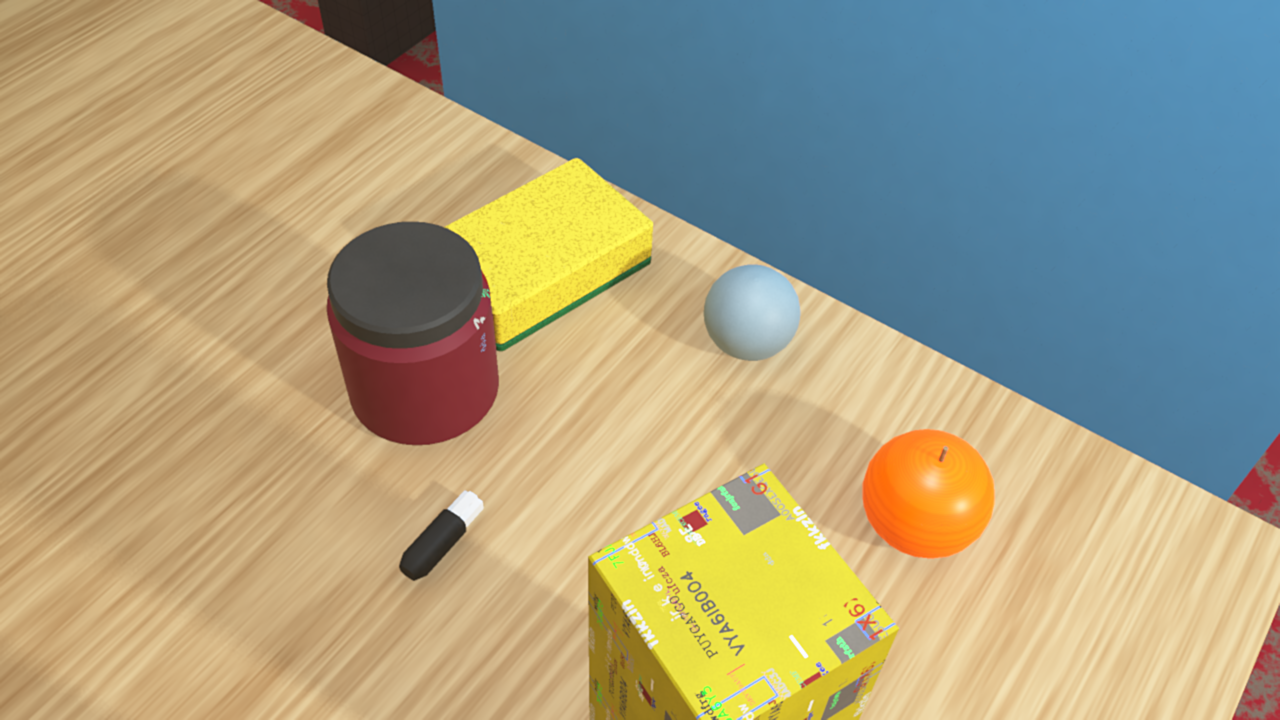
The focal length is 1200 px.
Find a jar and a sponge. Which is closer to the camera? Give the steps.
Jar: at (413, 332), depth ≈ 56.6 cm
Sponge: at (554, 247), depth ≈ 68.5 cm
Comparison: 56.6 < 68.5
Closer: jar
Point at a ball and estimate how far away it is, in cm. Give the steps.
Position in the image: (751, 312)
Opposite edges: (730, 269), (773, 355)
Apparent size = √((773 - 730)² + (355 - 269)²) = 96 px
Real size ≈ 5.2 cm
Distance from the camera = focal length × real size / apparent size = 1200 × 5.2 / 96 = 65.0 cm
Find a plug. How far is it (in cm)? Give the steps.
Position in the image: (439, 536)
Opposite edges: (405, 575), (476, 496)
Apparent size = √((476 - 405)² + (575 - 496)²) = 106 px
Real size ≈ 5.3 cm
Distance from the camera = focal length × real size / apparent size = 1200 × 5.3 / 106 = 60.0 cm
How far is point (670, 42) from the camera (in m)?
1.147
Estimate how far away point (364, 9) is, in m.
2.060
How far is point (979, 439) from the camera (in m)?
0.652
